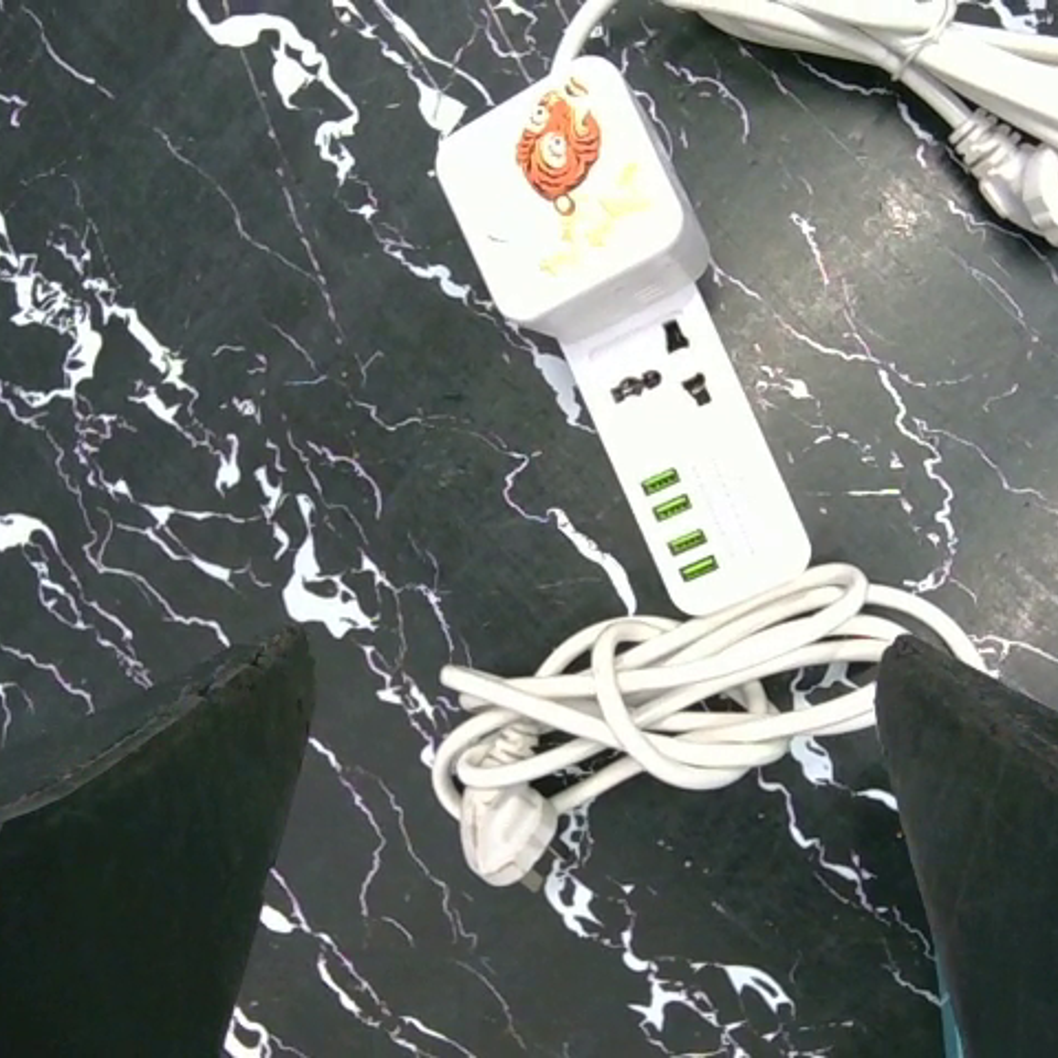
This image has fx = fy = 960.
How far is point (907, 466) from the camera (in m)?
0.329
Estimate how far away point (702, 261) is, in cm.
29.3
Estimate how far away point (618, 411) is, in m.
0.315
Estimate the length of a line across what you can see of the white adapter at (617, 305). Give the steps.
Actual size ≈ 16.4 cm
Opposite edges: (518, 98), (755, 593)
Size in the image = √((755 - 518)² + (593 - 98)²) = 549 px
